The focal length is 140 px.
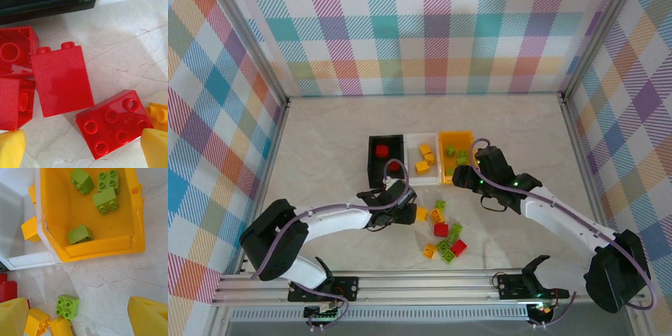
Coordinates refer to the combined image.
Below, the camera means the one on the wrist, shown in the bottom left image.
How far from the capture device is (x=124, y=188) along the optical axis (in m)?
0.22

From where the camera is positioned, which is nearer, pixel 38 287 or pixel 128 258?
pixel 128 258

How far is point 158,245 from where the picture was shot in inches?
7.83

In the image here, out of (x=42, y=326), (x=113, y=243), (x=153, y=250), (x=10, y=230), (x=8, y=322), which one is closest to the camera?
(x=8, y=322)

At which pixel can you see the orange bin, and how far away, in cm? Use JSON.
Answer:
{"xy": [52, 210], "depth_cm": 19.6}

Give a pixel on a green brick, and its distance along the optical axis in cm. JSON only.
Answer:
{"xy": [67, 306], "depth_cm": 21.4}

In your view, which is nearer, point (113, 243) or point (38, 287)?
point (113, 243)

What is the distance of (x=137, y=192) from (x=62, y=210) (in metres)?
0.12

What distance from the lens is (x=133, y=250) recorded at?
17.6 centimetres

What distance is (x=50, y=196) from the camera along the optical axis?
196mm

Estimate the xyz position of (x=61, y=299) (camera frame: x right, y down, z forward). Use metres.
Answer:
(-0.036, 0.077, 0.220)

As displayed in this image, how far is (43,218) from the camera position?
17.9 centimetres

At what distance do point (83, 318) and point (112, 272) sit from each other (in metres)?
0.09

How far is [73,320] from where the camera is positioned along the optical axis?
232mm

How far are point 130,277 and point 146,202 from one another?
0.374 feet

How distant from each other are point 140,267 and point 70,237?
113 millimetres

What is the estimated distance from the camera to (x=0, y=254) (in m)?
0.24

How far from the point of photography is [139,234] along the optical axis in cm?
16.0

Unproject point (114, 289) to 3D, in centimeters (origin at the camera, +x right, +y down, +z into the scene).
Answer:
(4.7, 5.8, 21.4)
